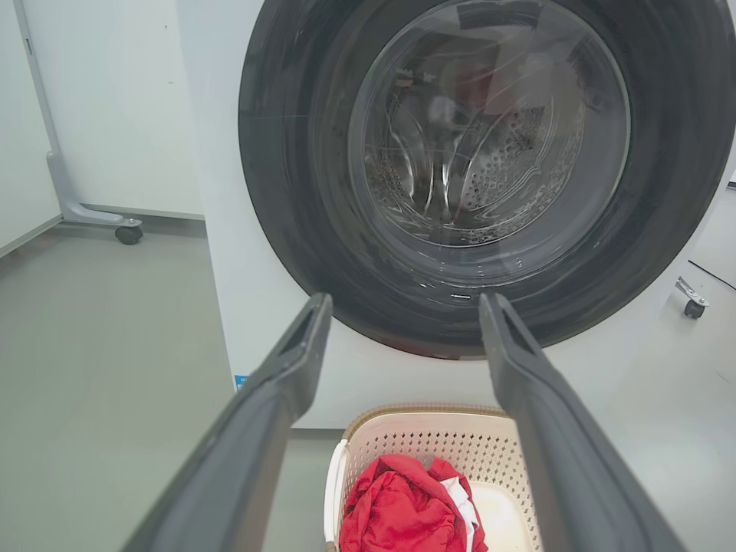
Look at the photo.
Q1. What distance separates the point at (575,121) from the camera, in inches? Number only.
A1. 15.3

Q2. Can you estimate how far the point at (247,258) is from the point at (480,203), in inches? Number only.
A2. 11.2

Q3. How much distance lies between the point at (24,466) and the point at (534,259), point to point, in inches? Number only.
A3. 29.9

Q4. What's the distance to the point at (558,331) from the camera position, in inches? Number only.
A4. 17.8

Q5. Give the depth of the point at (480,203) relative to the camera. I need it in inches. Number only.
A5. 17.9

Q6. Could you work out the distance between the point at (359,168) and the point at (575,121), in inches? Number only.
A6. 9.4

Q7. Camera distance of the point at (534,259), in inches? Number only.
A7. 17.8

